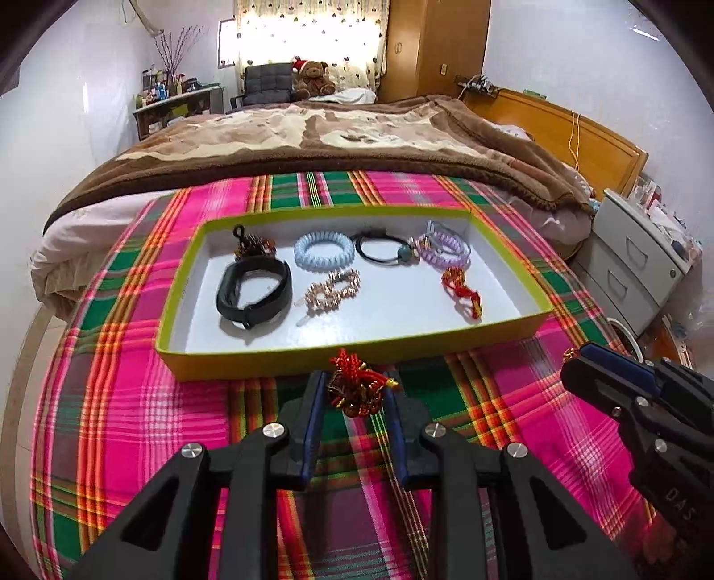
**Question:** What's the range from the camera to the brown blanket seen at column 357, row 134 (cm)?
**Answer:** 86.1

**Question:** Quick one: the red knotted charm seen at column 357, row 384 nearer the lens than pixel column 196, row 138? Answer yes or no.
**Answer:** yes

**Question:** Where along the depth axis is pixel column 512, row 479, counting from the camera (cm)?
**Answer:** 5.2

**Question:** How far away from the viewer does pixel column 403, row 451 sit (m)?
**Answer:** 0.072

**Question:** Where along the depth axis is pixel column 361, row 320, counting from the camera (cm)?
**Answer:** 19.5

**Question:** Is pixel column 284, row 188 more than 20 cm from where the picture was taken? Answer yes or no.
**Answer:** yes

